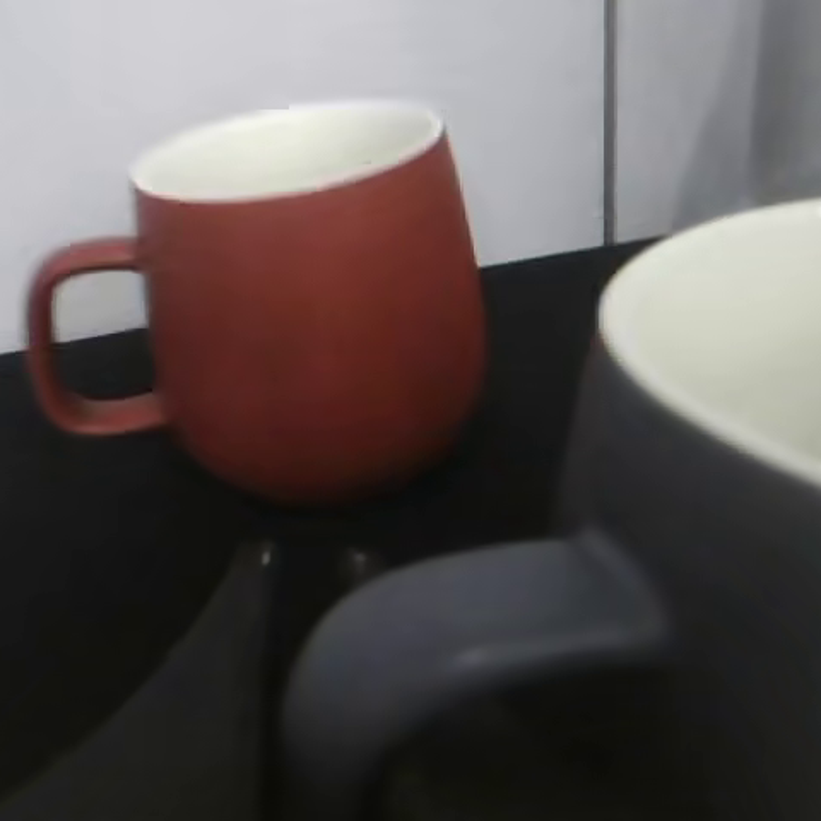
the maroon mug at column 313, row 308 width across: 11.6cm.
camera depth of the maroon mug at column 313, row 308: 17.8cm.
